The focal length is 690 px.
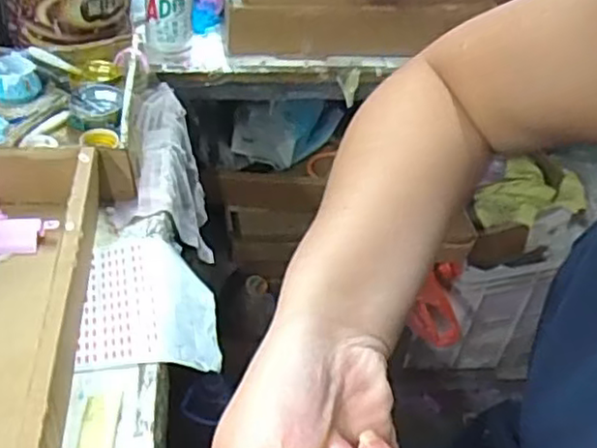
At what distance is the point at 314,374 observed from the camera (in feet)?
0.907

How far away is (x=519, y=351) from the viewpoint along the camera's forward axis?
4.262ft

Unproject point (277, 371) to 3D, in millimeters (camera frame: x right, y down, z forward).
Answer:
(-9, 58, 275)

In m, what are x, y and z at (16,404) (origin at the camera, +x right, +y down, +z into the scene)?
(-0.159, 0.102, 0.381)

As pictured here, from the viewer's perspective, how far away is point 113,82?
62.1 centimetres

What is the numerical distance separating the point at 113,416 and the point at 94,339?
6.0 cm

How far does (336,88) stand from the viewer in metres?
0.740

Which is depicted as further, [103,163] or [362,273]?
[103,163]

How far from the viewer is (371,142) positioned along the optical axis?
1.209 ft

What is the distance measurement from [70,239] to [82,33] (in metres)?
0.288

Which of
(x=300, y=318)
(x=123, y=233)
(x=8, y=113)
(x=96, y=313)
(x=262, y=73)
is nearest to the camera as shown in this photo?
(x=300, y=318)

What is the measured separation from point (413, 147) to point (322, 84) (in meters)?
0.386

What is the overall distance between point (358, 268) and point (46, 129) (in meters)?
0.370

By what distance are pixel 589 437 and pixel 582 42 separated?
153 millimetres

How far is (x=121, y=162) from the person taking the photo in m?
0.507

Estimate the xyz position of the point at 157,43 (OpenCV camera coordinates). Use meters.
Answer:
(-0.149, -0.191, 0.704)

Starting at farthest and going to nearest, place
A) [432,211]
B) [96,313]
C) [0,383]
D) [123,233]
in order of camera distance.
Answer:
[123,233]
[96,313]
[0,383]
[432,211]

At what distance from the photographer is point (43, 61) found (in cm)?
61.4

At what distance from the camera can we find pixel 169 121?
62.0cm

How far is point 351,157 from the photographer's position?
0.369m

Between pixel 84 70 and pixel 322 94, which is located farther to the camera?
pixel 322 94

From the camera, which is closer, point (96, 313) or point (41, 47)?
point (96, 313)

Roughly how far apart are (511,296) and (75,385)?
0.904m
